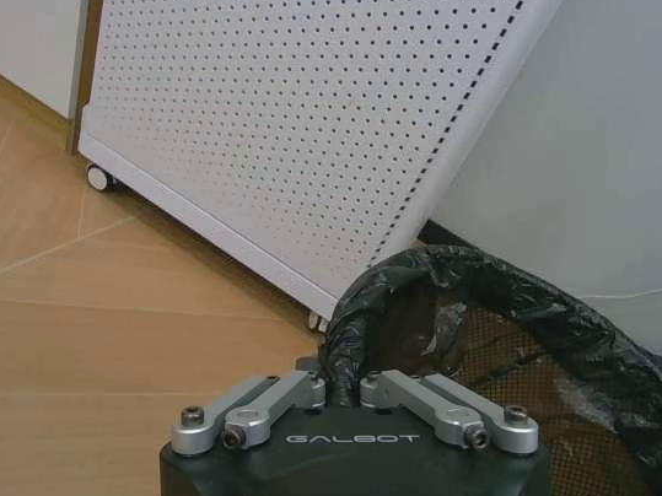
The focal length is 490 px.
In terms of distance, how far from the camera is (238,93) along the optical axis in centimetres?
63.1

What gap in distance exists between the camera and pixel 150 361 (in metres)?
0.598

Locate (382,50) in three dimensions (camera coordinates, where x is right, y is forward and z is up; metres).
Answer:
(0.057, 0.539, 0.218)

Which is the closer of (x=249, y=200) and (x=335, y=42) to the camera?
(x=335, y=42)

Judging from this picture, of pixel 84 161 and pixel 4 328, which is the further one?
pixel 84 161

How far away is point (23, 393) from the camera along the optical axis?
500 mm

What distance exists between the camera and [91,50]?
0.755 m

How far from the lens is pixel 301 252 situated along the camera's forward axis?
68.6cm

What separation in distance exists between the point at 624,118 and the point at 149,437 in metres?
0.968

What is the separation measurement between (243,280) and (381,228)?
276 mm

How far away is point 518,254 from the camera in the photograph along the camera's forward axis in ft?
3.611

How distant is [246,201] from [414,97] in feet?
0.917

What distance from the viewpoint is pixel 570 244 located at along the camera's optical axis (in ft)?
3.439

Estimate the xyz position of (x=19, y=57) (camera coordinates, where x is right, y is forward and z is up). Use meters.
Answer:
(-0.548, 0.828, 0.336)

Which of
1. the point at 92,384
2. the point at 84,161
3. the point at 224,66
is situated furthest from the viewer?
the point at 84,161

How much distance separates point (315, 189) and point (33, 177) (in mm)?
495

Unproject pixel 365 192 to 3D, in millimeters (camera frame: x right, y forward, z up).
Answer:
(43, 613, 70)

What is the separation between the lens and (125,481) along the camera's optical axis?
1.553ft

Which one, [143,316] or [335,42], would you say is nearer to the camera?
[335,42]

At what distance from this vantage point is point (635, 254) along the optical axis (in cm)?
100.4

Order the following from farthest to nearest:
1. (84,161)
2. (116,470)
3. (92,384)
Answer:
(84,161) > (92,384) > (116,470)

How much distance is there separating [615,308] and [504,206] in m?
0.323

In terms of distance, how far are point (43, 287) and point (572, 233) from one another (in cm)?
98.8
